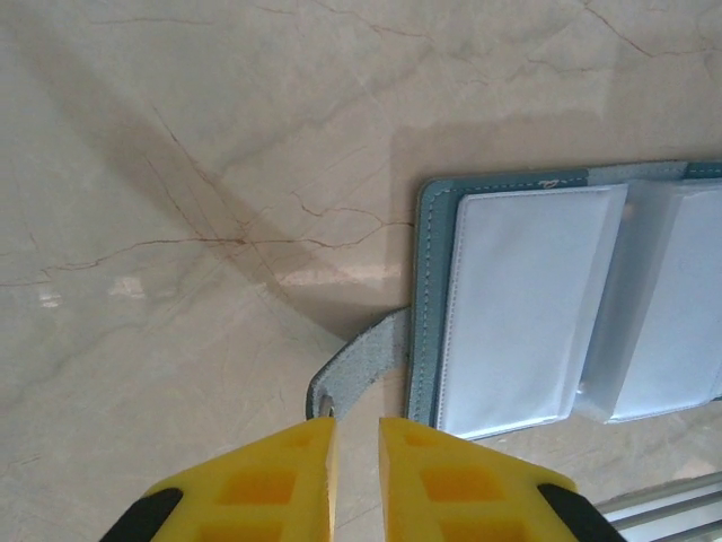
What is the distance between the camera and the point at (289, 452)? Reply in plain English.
Its depth is about 74 mm.

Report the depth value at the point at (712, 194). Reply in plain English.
Somewhere near 139 mm.

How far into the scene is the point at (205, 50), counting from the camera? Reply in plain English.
About 99 mm from the camera.

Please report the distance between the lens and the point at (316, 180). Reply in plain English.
The camera is 118 mm from the point at (316, 180).

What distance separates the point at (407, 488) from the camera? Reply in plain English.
Roughly 63 mm.

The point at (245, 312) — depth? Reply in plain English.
That's 126 mm.

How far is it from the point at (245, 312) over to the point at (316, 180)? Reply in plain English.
I'd say 42 mm.

